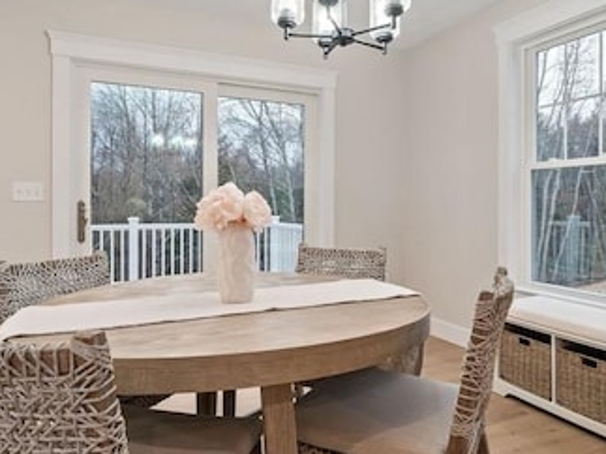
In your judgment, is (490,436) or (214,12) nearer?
(490,436)

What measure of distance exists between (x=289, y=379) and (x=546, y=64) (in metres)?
2.94

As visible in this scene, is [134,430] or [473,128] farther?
[473,128]

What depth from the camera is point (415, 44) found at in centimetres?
417

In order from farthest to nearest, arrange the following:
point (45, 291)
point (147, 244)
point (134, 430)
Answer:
point (147, 244)
point (45, 291)
point (134, 430)

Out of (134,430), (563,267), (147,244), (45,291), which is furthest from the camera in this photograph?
(147,244)

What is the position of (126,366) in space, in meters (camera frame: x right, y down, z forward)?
(-0.36, 0.29, 1.12)

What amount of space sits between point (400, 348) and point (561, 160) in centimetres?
231

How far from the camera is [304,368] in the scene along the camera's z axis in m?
1.21

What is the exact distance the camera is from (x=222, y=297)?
1.69 metres

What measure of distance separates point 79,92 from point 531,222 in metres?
3.11

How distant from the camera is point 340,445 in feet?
4.42

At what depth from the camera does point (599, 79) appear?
9.37 feet

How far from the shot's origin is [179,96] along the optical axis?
12.2ft

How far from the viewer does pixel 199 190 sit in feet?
12.4

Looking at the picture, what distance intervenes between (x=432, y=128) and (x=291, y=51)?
1.28 m

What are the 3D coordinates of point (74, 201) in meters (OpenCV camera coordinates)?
(-1.47, -0.18, 3.46)

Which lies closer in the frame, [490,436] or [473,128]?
[490,436]

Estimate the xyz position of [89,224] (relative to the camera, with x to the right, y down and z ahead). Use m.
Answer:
(-1.40, -0.03, 3.53)

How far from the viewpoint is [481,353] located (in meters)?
1.20

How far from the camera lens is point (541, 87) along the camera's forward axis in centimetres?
325

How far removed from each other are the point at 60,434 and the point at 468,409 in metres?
0.85

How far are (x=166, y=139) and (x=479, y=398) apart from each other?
3.03 m
